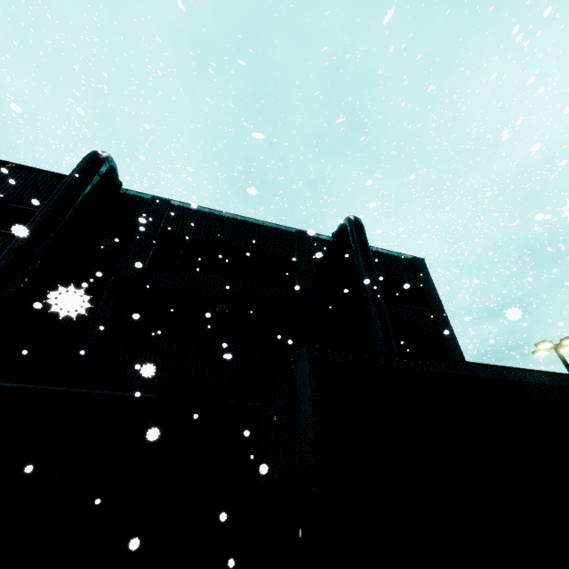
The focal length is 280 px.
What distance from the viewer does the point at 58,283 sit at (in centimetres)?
1096

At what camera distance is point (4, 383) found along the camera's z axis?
332 inches

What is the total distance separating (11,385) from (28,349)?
4.18 ft

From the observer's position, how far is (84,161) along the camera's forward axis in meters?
12.6

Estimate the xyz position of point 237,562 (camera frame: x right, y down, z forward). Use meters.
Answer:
(-1.28, 7.63, 7.82)

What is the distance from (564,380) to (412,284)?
514 inches

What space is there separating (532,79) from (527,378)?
7986mm

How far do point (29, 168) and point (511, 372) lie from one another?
19603 mm

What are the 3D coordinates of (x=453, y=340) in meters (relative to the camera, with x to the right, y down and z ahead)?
(9.00, 2.95, 15.12)

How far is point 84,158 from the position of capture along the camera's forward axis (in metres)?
12.8

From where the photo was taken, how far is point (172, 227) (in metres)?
14.4

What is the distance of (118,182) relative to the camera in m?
15.2

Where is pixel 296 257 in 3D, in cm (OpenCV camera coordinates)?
(65, -147, 1545)

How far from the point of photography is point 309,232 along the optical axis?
434 centimetres

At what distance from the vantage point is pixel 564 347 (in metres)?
17.5

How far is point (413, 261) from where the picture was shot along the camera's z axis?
1836 cm

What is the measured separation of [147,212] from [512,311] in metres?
15.0
